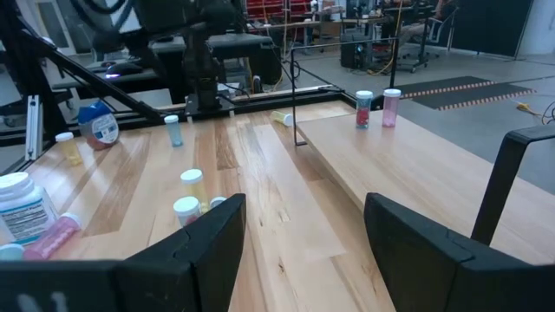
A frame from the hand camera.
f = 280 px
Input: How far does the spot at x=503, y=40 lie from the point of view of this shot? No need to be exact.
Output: 181 inches.
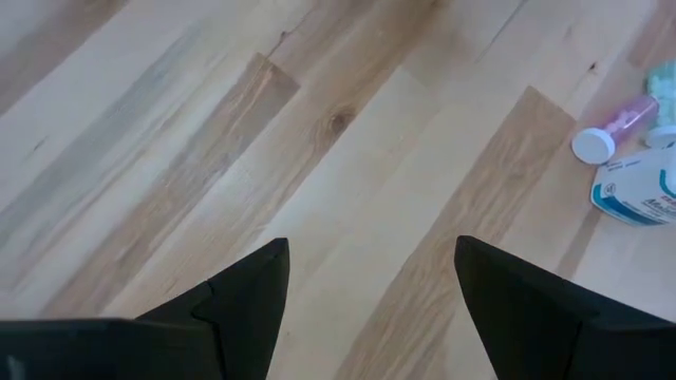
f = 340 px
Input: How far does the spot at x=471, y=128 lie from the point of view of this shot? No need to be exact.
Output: 10 inches.
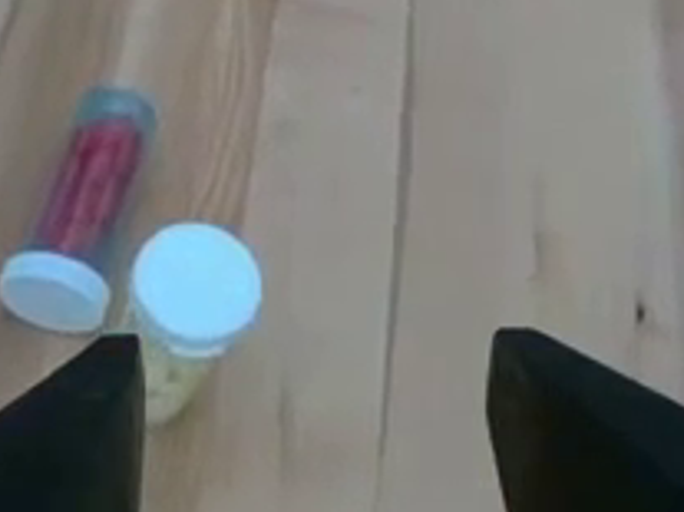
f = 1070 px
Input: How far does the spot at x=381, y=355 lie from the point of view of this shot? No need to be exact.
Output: 12 inches.
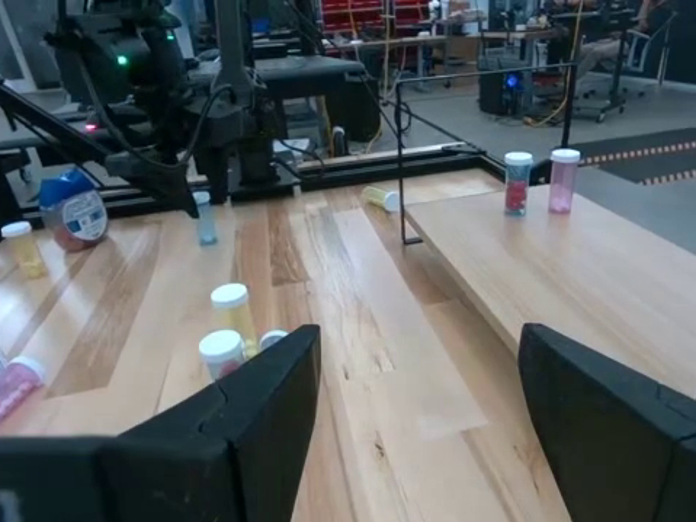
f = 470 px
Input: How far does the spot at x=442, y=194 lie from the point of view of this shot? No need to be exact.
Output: 27 inches.
